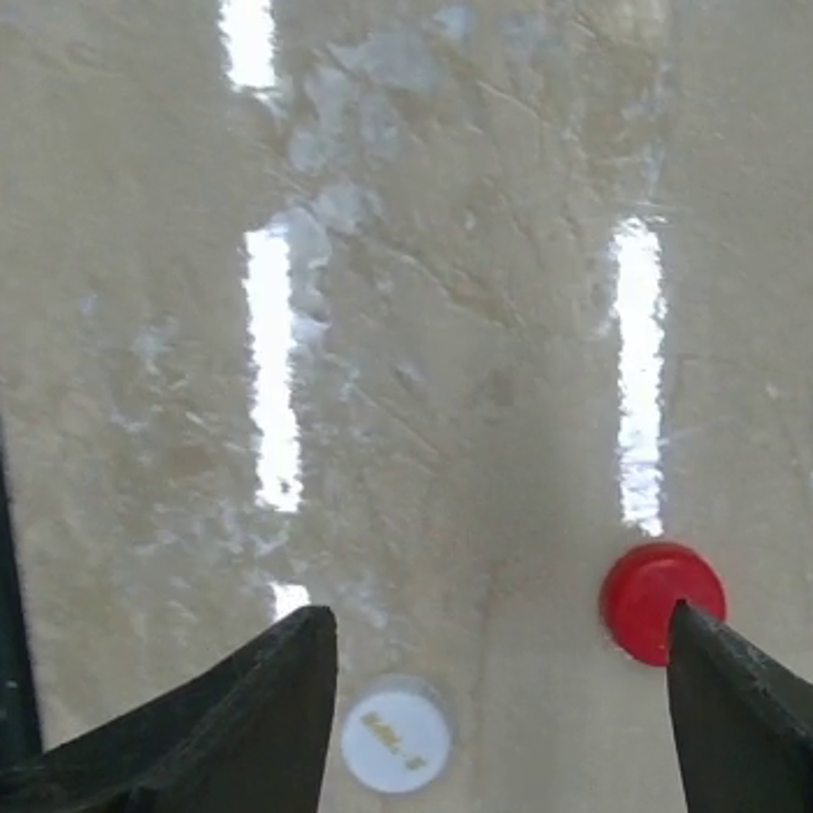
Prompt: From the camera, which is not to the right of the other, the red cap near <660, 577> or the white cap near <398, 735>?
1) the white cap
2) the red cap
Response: 1)

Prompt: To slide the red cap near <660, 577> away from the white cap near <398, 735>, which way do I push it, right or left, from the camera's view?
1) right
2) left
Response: 1)

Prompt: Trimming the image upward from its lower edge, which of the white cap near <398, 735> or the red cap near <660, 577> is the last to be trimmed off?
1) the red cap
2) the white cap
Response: 1)

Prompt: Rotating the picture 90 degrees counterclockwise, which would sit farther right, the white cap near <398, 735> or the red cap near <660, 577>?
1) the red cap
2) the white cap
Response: 2)

